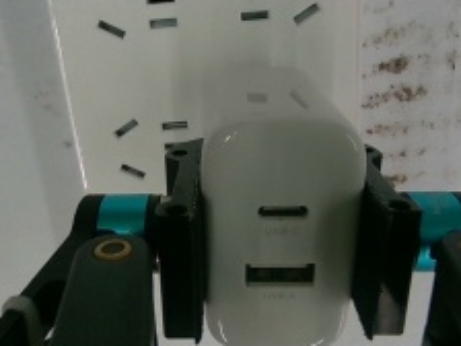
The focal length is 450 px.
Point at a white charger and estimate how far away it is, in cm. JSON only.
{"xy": [285, 155], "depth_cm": 8.0}
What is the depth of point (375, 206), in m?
0.081
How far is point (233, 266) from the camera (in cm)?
8.7
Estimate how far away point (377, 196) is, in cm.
8.2
